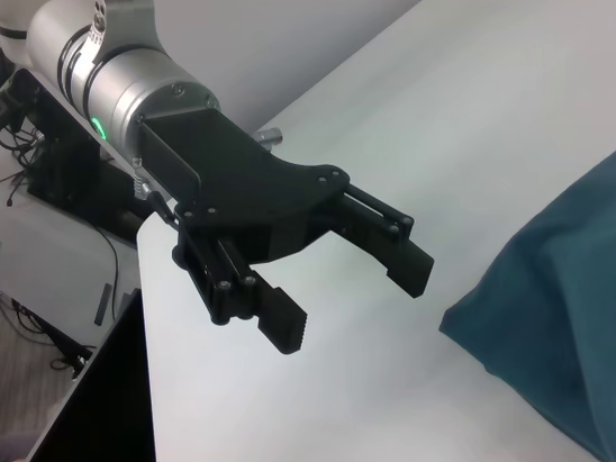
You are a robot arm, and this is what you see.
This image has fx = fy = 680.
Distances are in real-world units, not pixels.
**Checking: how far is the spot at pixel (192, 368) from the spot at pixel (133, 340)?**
14.1 cm.

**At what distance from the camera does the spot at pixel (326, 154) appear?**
62.0 cm.

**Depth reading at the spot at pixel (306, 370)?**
43.0 cm.

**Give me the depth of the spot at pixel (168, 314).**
58.5 cm.

